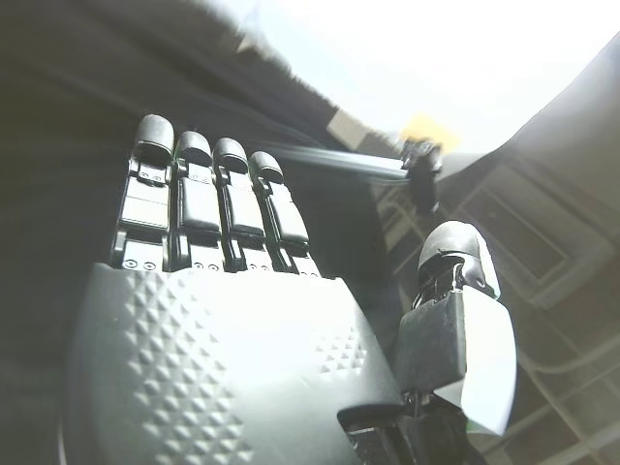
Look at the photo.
Quick check: how far is the surface at (580, 186) from the surface at (580, 102)? Answer: 0.41 m.
If I'm looking through this camera, how far away is the surface at (77, 265)? Answer: 0.45 m.
How far does the camera sit from the surface at (563, 136)? Answer: 1.58 m.
How long would a straight line from the surface at (563, 136) to the surface at (77, 265) be? Answer: 2.03 m.
